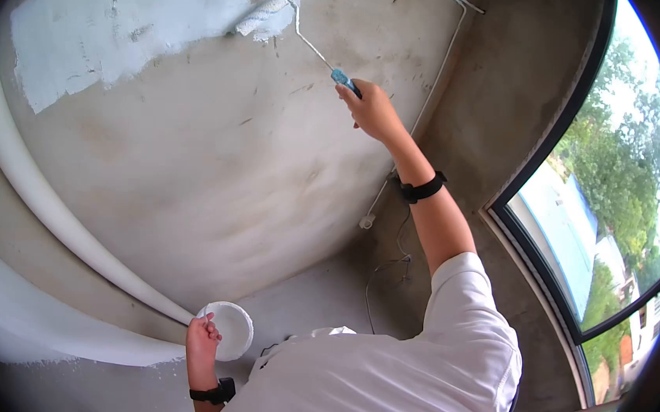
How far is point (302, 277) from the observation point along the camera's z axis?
5.063 ft

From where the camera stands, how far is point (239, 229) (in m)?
0.852

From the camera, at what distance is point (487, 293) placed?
0.292m

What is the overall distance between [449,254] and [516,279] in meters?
0.773

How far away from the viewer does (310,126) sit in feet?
2.026

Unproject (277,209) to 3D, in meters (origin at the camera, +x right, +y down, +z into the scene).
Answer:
(-0.193, 0.012, 0.869)

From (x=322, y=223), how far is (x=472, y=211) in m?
0.724

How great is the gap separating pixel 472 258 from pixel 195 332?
53.6 centimetres

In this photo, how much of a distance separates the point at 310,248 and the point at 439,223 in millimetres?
1016

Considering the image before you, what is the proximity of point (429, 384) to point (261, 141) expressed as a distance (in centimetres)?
59.7

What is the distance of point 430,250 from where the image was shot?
0.393 meters

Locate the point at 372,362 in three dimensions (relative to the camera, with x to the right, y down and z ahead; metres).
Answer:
(0.056, 0.196, 0.252)

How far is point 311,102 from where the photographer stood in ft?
1.825

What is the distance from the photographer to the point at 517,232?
81.0 cm

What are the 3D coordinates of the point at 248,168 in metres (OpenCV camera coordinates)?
(-0.224, -0.103, 0.632)

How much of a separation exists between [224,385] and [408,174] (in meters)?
0.549

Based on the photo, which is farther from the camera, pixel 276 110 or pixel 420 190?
pixel 276 110

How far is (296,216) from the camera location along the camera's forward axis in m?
1.002

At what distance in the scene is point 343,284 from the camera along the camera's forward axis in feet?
5.403

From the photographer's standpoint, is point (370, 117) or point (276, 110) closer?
point (370, 117)
